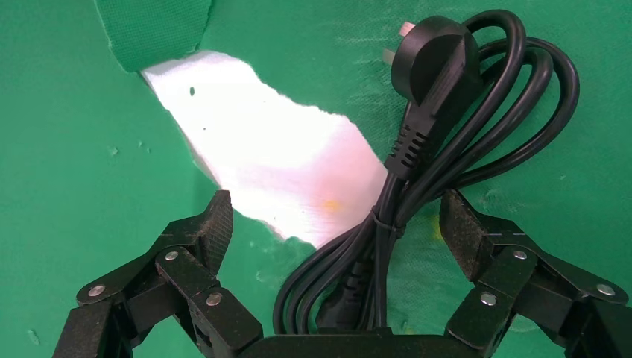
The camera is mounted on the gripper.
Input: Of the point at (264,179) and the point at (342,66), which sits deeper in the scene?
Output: The point at (264,179).
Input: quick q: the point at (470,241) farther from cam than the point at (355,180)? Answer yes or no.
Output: No.
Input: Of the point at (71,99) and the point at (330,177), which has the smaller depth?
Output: The point at (330,177).
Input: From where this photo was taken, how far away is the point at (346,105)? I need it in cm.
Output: 16.9 cm.
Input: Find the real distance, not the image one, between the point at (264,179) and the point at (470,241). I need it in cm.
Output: 11.4 cm.
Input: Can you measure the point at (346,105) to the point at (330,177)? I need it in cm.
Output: 3.9 cm.
